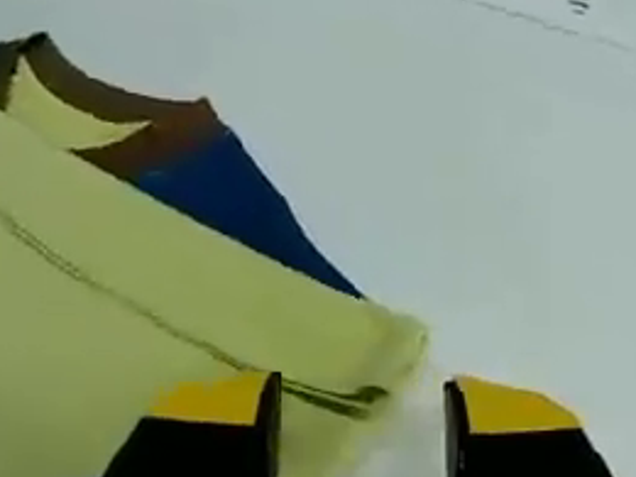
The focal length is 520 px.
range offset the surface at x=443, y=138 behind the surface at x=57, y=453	6.6 cm
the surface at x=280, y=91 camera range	21.5 cm
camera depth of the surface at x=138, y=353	14.9 cm
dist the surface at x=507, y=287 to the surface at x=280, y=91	12.4 cm
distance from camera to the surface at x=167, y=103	20.8 cm
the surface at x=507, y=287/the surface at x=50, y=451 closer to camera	the surface at x=50, y=451
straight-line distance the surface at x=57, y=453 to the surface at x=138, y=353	4.2 cm
